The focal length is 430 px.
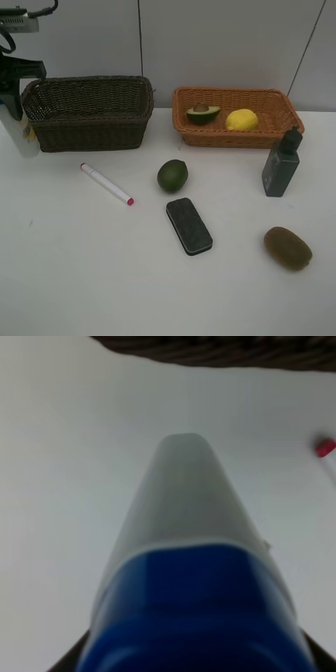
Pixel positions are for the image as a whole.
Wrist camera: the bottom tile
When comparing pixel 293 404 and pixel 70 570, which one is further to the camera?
pixel 70 570

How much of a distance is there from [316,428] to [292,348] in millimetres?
116

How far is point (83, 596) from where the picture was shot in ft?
1.024

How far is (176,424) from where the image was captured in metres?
0.281

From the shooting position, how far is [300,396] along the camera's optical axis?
0.893ft

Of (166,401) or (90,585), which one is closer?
(166,401)

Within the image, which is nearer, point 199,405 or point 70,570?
point 199,405

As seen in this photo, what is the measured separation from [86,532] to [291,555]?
145 mm

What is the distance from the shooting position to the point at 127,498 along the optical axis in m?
0.294

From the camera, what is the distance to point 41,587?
1.024 feet

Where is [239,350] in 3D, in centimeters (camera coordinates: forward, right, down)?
(17.2, 2.9, -6.2)

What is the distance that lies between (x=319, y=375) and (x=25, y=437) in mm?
194

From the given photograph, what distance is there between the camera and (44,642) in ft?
0.389

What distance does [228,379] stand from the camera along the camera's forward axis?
0.272 metres

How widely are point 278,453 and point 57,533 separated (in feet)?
0.529

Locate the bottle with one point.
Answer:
[189,512]

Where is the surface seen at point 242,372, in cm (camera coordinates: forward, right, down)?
(27.1, 4.7, -8.3)

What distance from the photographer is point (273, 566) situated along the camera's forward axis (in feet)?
0.982
